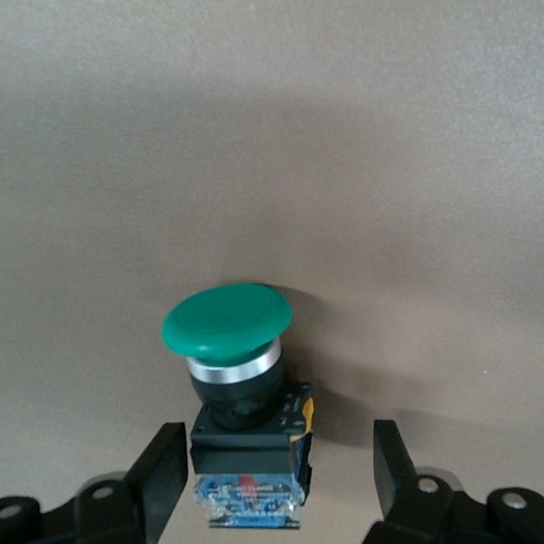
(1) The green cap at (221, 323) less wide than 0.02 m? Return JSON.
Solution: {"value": false}
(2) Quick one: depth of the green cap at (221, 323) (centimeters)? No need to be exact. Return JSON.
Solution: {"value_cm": 13}
